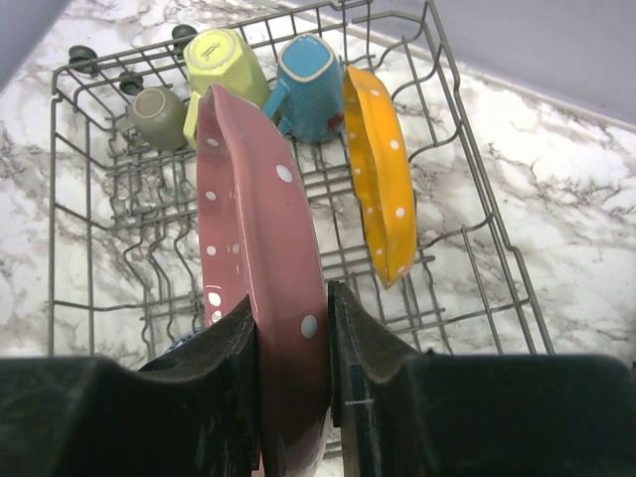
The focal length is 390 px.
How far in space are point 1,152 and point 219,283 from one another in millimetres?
473

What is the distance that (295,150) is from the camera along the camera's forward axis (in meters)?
0.480

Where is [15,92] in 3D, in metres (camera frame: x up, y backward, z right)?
(0.212, -0.548, -0.436)

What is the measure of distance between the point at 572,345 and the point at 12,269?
0.653 metres

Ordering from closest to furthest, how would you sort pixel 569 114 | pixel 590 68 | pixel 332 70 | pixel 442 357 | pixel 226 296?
pixel 442 357
pixel 226 296
pixel 332 70
pixel 590 68
pixel 569 114

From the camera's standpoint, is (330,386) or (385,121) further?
(385,121)

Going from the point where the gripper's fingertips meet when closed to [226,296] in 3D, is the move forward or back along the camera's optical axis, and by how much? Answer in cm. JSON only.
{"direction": "forward", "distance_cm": 11.6}

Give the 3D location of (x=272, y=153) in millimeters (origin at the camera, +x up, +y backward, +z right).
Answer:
(28, -122, -15)

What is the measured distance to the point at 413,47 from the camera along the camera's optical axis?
1.628 feet

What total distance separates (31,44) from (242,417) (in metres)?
0.725

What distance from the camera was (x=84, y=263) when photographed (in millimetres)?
472

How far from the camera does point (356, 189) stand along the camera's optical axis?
0.446 meters

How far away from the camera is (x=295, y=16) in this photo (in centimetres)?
53.4

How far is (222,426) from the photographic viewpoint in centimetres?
6.8

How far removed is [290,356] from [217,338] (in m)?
0.026

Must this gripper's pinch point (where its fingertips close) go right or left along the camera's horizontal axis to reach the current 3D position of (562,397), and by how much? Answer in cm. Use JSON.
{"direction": "right", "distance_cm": 2.5}

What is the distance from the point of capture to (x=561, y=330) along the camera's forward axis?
399 mm

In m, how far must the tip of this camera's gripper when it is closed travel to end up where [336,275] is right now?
0.286

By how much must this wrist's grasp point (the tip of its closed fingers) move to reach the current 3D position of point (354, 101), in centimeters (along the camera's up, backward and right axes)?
(15.7, -23.3, 3.8)

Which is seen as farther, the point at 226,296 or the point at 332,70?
the point at 332,70

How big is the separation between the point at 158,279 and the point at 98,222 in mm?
118

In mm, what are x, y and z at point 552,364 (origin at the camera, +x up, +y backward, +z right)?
(-10, -33, 20)

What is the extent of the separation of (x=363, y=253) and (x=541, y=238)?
196 mm

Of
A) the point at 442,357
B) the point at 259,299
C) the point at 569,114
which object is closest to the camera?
the point at 442,357

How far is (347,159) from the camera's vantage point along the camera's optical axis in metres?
0.464

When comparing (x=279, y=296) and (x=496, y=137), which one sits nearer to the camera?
(x=279, y=296)

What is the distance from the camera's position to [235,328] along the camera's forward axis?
9.7 centimetres
